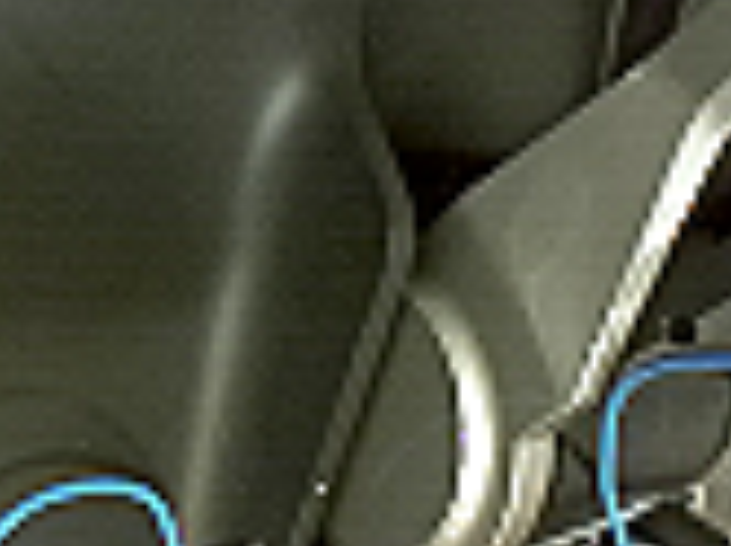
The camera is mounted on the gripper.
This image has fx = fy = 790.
- Taking depth into account, what's the distance between the spot at pixel (330, 162) and the spot at pixel (612, 30), in cm? Return JSON.
- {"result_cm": 19.6}
- In this photo, does the spot at pixel (189, 233) lie less than 40cm from the point the shot was taken from? Return JSON.
- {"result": true}
- What's the camera's distance to the spot at pixel (629, 118), in cm? Return JSON.
- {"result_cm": 22.7}
- Tell which is farther away: the spot at pixel (127, 356) or the spot at pixel (612, 30). Return JSON.
- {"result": "spot at pixel (612, 30)"}
- What is the Euclidean distance between the spot at pixel (409, 92) and the spot at pixel (365, 295), in cm? Return JSON.
- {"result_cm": 10.9}
- In three-dimensional space, how far apart are the spot at pixel (629, 118) and the spot at pixel (189, 233), in cm? Return JSON.
- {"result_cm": 13.7}
- Distance of the spot at pixel (330, 162) from the lens, in cm? Return JSON.
- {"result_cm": 25.5}
- Compared with the spot at pixel (365, 295), is the spot at pixel (409, 92) farther from the camera? Return JSON.
- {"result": true}
